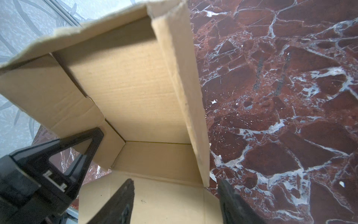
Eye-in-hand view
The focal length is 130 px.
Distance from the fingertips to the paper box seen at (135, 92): 93 mm.
